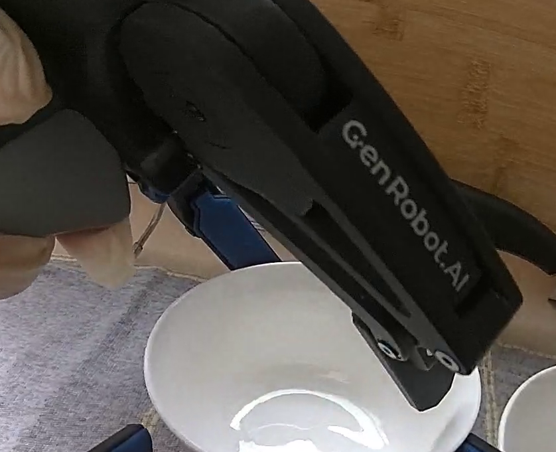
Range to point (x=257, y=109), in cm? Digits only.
6.9
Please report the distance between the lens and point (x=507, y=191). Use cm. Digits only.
25.2
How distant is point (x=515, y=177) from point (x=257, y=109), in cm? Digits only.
22.4
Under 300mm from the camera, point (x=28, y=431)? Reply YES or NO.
YES
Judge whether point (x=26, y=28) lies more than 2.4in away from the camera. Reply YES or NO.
YES
